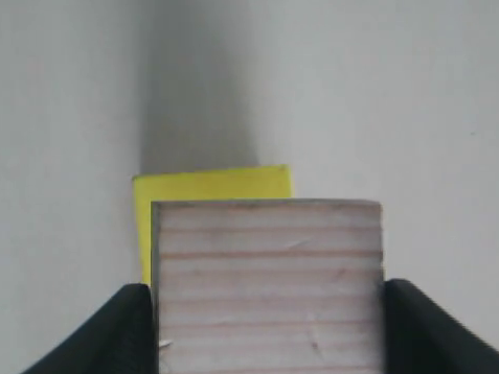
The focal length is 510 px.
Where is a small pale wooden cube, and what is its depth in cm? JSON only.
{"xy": [267, 285], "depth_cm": 10.8}
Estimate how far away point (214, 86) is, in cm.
34.8
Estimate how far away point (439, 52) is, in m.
0.383
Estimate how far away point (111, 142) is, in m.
0.330
